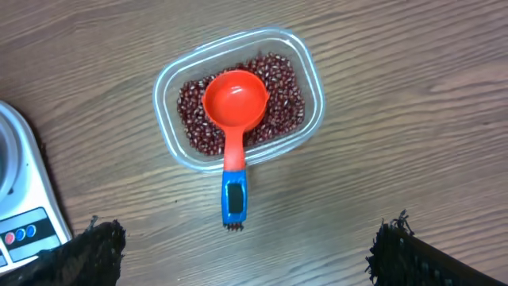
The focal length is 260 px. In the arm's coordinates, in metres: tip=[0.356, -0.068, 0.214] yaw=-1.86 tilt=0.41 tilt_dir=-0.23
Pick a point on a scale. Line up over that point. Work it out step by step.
Scale: at (34, 229)
Where the gripper would land: (257, 166)
Gap right in the image ≈ -0.273 m
Gap up in the image ≈ -0.078 m
Image right, in the arm's axes = (cos(yaw), sin(yaw)) = (cos(-1.86), sin(-1.86)) = (-0.285, -0.958)
Image up, in the arm's axes = (-sin(yaw), cos(yaw)) = (0.958, -0.285)
Move = gap right · image right + gap up · image up = -0.273 · (-0.285, -0.958) + (-0.078) · (0.958, -0.285) = (0.003, 0.284) m
Goal = tip + move = (0.356, -0.068) + (0.003, 0.284) = (0.359, 0.216) m
Length of the move = √(0.003² + 0.284²) = 0.284 m
Lined up before the move (within 0.02 m)? 0.284 ≥ 0.02, so no
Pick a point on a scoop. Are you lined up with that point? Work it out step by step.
Scoop: at (235, 98)
Where the gripper would land: (257, 166)
Gap right in the image ≈ -0.023 m
Gap up in the image ≈ 0.079 m
Image right, in the arm's axes = (cos(yaw), sin(yaw)) = (cos(-1.86), sin(-1.86)) = (-0.285, -0.958)
Image up, in the arm's axes = (-sin(yaw), cos(yaw)) = (0.958, -0.285)
Move = gap right · image right + gap up · image up = -0.023 · (-0.285, -0.958) + 0.079 · (0.958, -0.285) = (0.082, 0.000) m
Goal = tip + move = (0.356, -0.068) + (0.082, 0.000) = (0.438, -0.068) m
Length of the move = √(0.082² + 0.000²) = 0.082 m
Lined up (within 0.02 m)? 0.082 ≥ 0.02, so no
